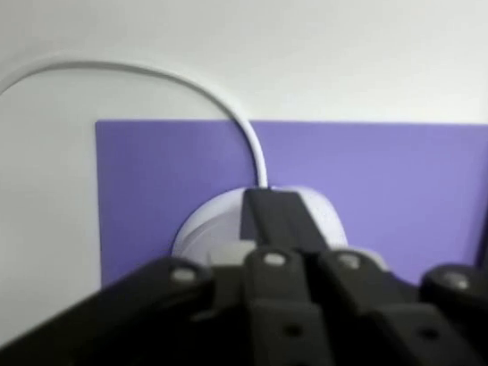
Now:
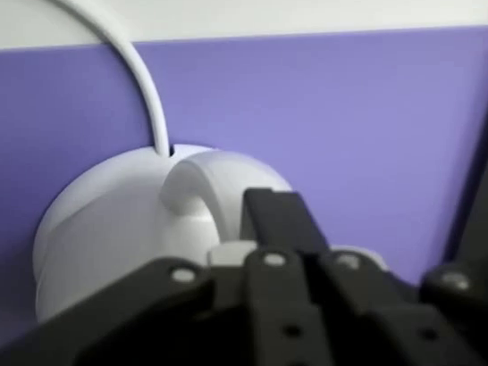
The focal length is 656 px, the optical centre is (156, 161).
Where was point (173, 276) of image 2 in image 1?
on the gripper
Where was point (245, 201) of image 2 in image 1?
on the gripper
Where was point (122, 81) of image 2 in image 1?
[240, 143]
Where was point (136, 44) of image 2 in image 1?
[251, 120]
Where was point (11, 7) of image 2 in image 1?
[176, 96]
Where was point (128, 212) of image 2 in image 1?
[238, 223]
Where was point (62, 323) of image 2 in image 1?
on the gripper
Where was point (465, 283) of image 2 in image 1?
on the gripper
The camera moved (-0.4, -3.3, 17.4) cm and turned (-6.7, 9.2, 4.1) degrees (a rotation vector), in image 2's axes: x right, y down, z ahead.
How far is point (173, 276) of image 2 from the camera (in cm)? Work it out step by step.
In image 1: it moves with the camera, so can't triangulate
Estimated depth ≈ 11.9 cm
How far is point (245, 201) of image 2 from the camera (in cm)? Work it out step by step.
In image 1: it moves with the camera, so can't triangulate
Estimated depth ≈ 16.3 cm
